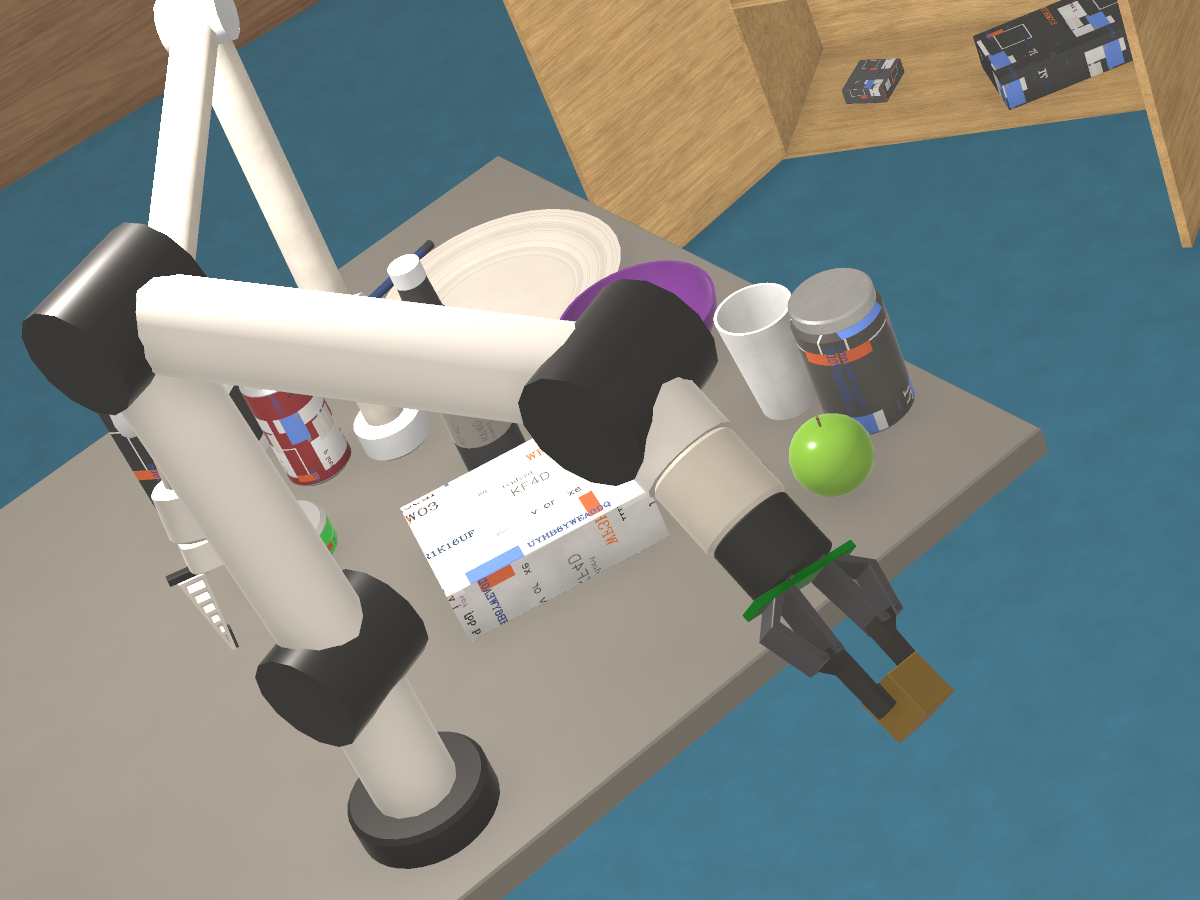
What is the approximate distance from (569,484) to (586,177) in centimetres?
162.8

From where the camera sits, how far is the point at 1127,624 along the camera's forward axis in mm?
3072

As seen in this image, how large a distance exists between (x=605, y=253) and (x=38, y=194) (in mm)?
2548

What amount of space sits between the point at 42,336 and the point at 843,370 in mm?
729

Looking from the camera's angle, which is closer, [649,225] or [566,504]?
[566,504]

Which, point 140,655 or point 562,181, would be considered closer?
point 140,655

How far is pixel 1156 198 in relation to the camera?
12.069ft

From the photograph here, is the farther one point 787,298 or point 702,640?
point 787,298

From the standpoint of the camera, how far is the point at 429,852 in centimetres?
203.0

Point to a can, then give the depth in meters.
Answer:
(300,434), 2.445 meters

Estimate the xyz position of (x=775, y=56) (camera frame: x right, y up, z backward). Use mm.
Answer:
(274, 615, -4073)

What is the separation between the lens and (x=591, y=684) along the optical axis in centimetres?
213.8

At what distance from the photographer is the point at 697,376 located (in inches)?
65.96

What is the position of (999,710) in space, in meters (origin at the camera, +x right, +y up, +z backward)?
(0.466, -0.304, -3.039)

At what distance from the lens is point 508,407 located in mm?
1681

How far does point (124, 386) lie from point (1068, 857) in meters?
1.446

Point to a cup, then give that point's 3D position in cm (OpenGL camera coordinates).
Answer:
[766, 349], at (14.4, 8.7, -225.5)

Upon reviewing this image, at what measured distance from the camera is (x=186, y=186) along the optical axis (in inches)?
82.63

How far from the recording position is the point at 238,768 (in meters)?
2.213
